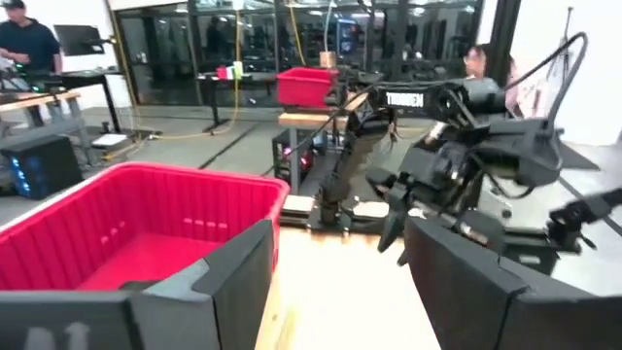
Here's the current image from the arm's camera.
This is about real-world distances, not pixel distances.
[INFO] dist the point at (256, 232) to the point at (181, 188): 765 mm.
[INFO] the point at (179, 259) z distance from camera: 781 mm.
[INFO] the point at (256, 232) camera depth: 92 mm.
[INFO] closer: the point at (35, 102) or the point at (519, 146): The point at (519, 146).
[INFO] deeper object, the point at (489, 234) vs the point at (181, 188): The point at (181, 188).
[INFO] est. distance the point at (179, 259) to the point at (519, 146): 750 mm.
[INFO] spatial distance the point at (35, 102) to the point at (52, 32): 959 mm.
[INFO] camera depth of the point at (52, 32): 3310 mm.
